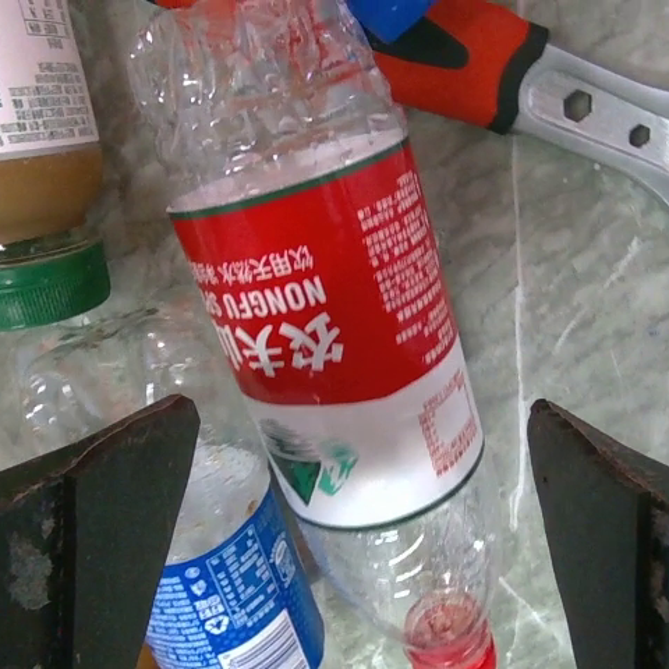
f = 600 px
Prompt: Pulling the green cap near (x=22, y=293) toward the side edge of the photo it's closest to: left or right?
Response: left

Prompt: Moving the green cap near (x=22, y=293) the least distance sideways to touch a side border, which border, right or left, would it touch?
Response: left

